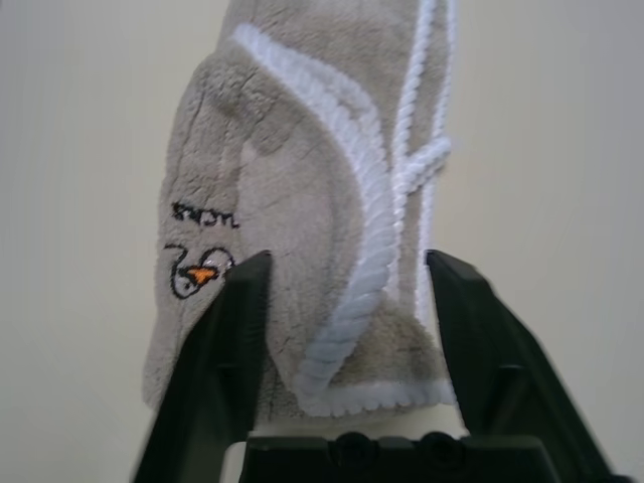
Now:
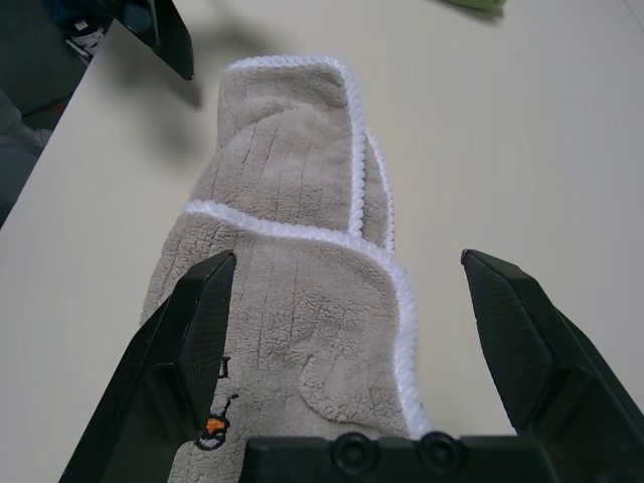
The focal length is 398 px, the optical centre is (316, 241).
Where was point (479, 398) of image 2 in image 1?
[515, 275]
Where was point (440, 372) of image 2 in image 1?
[484, 245]
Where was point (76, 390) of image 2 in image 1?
[118, 211]
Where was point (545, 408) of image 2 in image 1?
on the gripper
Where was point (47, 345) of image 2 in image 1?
[84, 161]
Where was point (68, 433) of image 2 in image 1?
[113, 250]
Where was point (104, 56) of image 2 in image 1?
out of view
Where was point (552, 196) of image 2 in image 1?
out of view
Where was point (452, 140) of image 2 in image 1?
out of view
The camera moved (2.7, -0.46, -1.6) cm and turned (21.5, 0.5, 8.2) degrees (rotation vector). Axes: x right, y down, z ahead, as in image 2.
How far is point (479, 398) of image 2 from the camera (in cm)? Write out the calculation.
Same point in image 1: (515, 275)
Lens distortion: small
With the camera's turn undone = (515, 275) rotated by (-21.5, -0.5, -8.2) degrees = (544, 404)
Disparity in x = 544 - 479 = 65 px
Pixels from centre = 544 - 316 = 228 px
Depth = (focal length * move right - pixels from centre * move ahead) / disparity = (398 * 2.7 - 228 * (-1.6)) / 65 = (1074.6 - (-364.8)) / 65 = 1439.4 / 65 = 22.1 cm
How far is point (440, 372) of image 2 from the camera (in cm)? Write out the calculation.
Same point in image 1: (484, 245)
Lens distortion: small
With the camera's turn undone = (484, 245) rotated by (-21.5, -0.5, -8.2) degrees = (501, 375)
Disparity in x = 501 - 440 = 61 px
Pixels from centre = 501 - 316 = 185 px
Depth = (focal length * move right - pixels from centre * move ahead) / disparity = (398 * 2.7 - 185 * (-1.6)) / 61 = (1074.6 - (-296)) / 61 = 1370.6 / 61 = 22.5 cm
